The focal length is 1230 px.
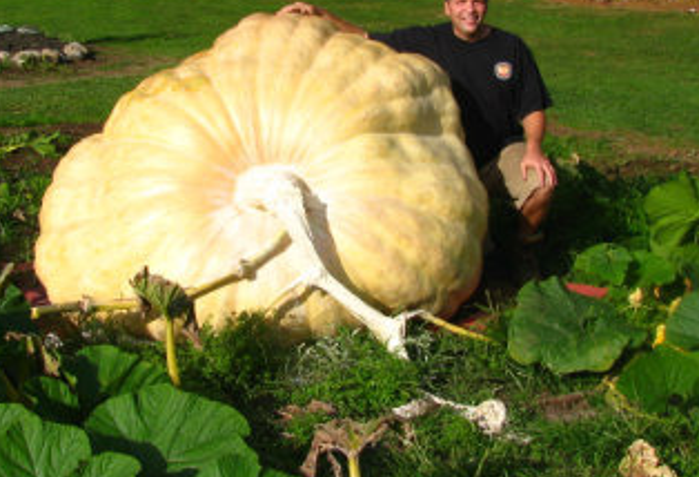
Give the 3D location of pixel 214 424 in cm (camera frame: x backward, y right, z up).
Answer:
(-248, -27, -38)

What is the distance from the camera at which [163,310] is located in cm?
307

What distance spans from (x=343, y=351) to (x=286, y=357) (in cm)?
17

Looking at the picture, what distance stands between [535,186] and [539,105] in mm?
433

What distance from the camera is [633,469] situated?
3.02 metres

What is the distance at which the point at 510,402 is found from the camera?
343 centimetres

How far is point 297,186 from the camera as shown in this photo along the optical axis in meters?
3.80

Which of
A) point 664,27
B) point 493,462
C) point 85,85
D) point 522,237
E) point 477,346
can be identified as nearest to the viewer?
point 493,462

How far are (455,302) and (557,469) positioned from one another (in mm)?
1012

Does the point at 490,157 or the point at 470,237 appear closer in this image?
the point at 470,237

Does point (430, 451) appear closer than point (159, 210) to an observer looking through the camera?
Yes

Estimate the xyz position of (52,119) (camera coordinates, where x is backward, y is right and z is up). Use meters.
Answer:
(-7.58, -1.87, 0.75)

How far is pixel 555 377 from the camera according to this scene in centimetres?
357

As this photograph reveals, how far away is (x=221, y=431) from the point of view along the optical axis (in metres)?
2.47

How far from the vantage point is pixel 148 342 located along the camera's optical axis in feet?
11.9

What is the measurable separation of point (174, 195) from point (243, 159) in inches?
10.2

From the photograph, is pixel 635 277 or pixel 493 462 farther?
pixel 635 277

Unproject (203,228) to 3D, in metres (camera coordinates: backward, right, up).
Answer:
(-3.76, -0.45, 0.03)

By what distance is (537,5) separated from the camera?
659 inches

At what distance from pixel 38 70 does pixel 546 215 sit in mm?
6678

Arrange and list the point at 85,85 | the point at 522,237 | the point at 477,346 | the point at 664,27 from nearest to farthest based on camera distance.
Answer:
1. the point at 477,346
2. the point at 522,237
3. the point at 85,85
4. the point at 664,27

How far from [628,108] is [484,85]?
413cm

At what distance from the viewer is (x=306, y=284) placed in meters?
3.59
